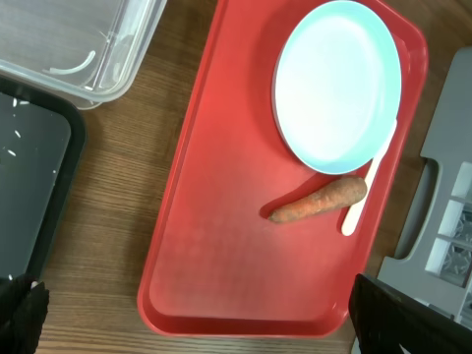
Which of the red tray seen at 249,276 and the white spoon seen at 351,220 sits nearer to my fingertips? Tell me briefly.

Go with the red tray.

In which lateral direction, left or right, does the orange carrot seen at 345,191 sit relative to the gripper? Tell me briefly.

Right, that's it.

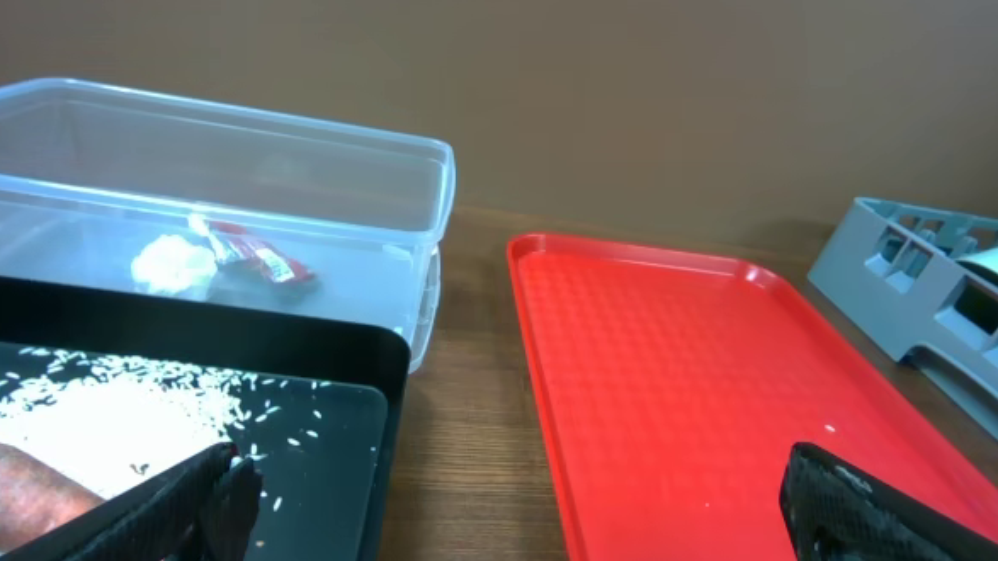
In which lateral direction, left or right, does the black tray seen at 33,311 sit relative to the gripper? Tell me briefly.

Left, that's it.

